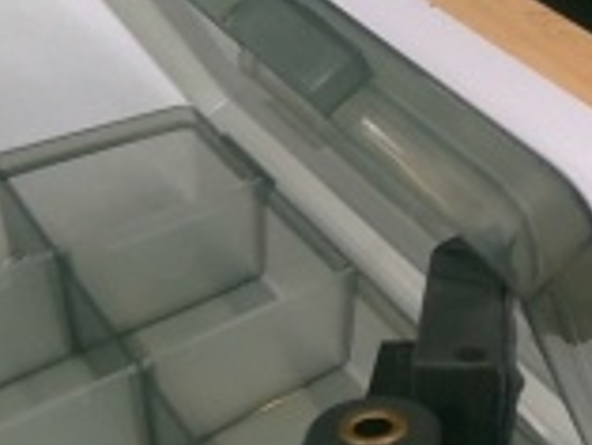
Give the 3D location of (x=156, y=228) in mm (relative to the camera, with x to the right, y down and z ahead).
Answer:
(-39, 2, 255)

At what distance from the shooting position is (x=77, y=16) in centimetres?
43.0

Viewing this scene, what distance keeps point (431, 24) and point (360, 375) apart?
252 mm

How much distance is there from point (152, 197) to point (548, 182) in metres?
0.236

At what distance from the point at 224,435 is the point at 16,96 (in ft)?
0.645

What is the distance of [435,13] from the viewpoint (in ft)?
1.509

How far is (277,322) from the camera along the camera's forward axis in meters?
0.231

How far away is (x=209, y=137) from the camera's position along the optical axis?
0.952 ft

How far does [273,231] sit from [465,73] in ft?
0.597

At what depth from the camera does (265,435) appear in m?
0.243

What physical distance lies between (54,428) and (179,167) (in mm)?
123

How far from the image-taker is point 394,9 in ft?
1.513

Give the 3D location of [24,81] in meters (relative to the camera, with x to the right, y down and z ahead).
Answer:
(-0.111, -0.060, 0.385)

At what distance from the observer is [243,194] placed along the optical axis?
26.6 centimetres

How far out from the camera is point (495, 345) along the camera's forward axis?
7.5 centimetres

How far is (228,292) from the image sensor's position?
0.945 ft

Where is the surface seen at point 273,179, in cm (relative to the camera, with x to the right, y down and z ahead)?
(-0.6, -1.3, 26.6)
